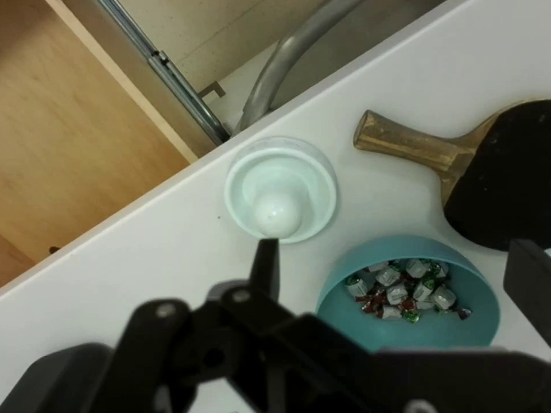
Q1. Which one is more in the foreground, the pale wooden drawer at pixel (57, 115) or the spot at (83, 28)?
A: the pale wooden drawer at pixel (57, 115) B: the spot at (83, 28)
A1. B

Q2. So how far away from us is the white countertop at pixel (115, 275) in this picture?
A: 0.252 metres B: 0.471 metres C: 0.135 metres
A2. B

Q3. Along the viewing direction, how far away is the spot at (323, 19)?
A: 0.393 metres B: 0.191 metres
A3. A

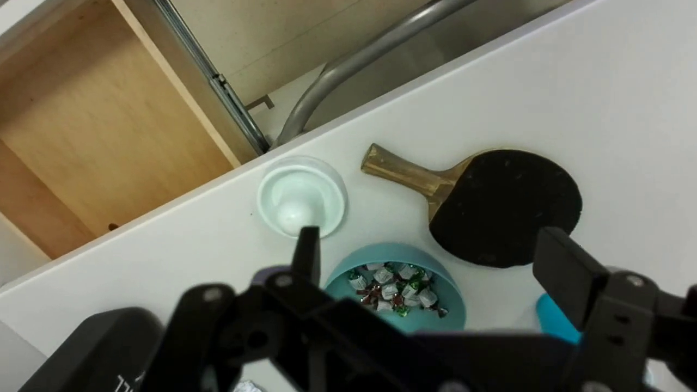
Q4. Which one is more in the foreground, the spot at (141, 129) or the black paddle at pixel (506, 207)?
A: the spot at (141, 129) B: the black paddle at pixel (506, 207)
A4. B

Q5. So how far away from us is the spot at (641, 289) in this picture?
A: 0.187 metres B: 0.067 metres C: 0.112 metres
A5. C

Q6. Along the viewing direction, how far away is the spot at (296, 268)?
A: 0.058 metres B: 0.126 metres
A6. B

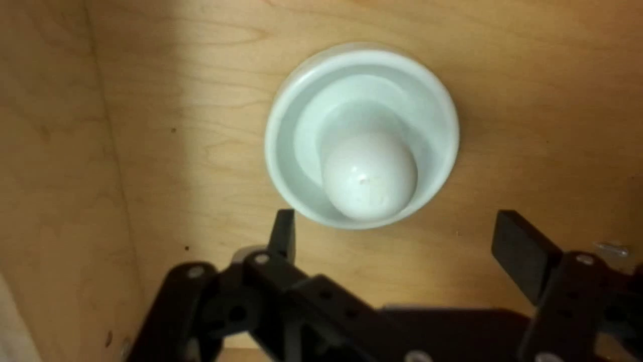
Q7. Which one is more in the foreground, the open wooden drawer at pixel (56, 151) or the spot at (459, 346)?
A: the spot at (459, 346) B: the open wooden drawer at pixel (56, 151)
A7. A

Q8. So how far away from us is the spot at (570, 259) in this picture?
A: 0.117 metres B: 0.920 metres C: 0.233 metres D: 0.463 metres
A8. A

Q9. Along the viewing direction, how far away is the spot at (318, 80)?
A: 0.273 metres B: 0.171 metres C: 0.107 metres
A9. B

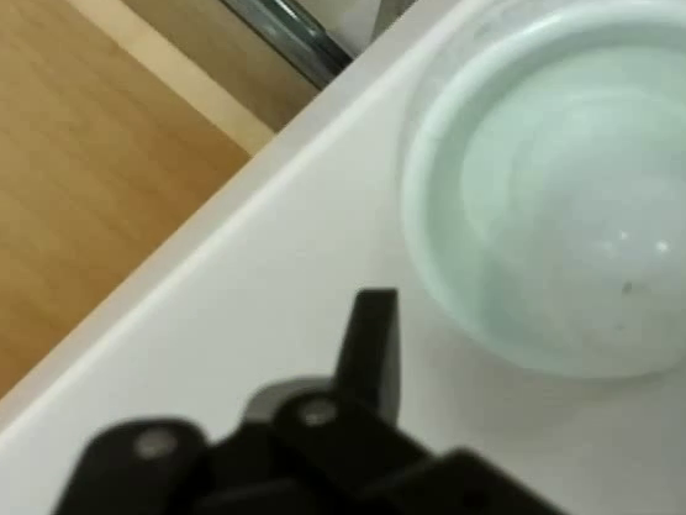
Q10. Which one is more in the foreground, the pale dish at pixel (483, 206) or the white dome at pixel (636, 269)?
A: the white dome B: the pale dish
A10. A

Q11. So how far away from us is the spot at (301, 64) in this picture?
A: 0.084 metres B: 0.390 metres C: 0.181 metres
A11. B

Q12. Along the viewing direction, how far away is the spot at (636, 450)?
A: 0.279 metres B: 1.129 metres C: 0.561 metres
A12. A

